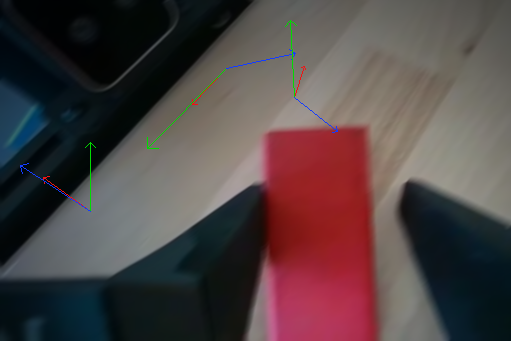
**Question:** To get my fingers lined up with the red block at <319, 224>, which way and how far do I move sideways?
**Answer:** Left by 0.3 inches.

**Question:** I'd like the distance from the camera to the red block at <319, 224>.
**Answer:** Approximately 3.6 inches.

